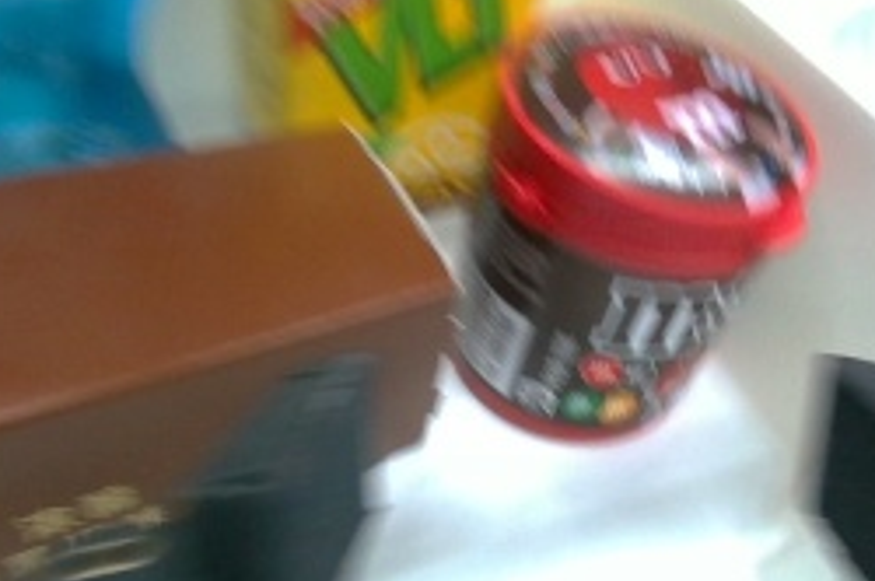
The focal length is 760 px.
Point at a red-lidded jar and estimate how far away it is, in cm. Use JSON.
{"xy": [652, 145], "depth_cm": 13.7}
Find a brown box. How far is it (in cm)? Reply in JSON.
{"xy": [43, 327], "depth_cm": 10.9}
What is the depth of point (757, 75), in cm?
16.2
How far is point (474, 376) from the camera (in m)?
0.180
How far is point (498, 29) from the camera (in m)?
0.185
